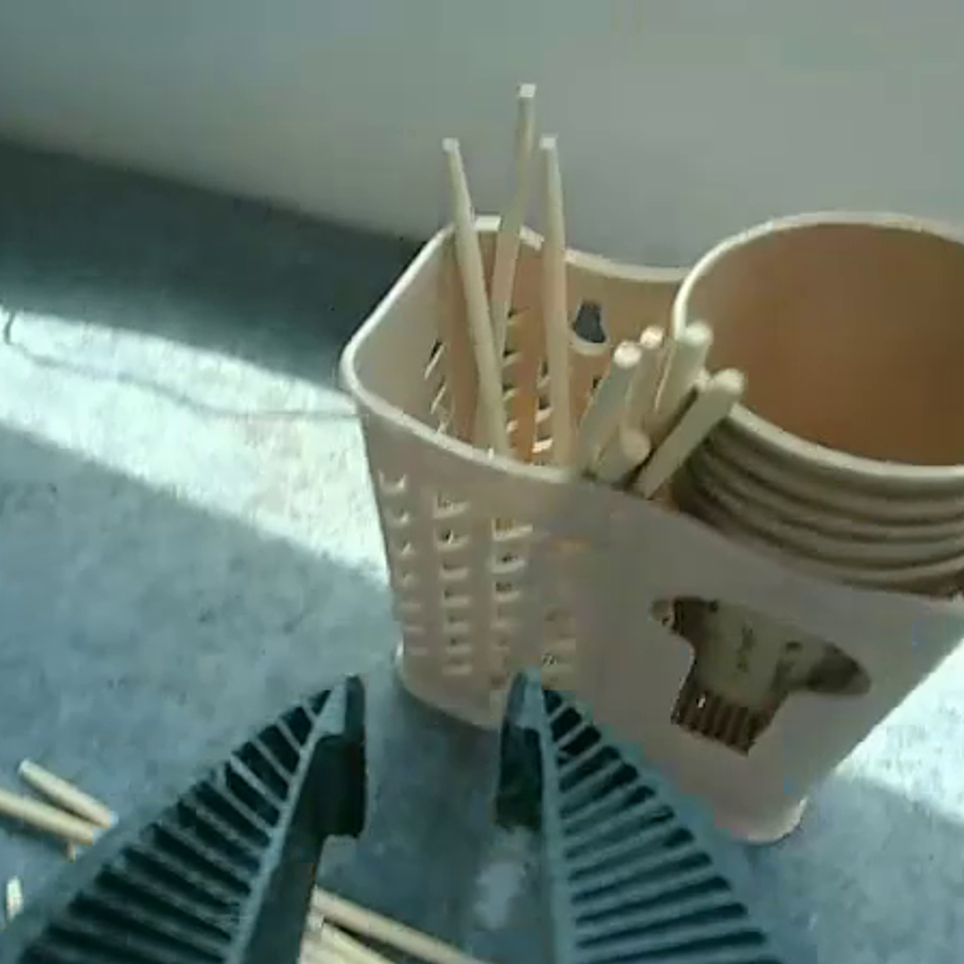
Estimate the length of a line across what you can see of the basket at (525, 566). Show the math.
True size ≈ 13.5 cm
Edge pixels: (358, 407), (915, 683)
Size in the image = √((915 - 358)² + (683 - 407)²) = 622 px
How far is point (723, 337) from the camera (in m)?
0.215
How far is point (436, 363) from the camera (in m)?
0.271
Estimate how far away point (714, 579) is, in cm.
20.6
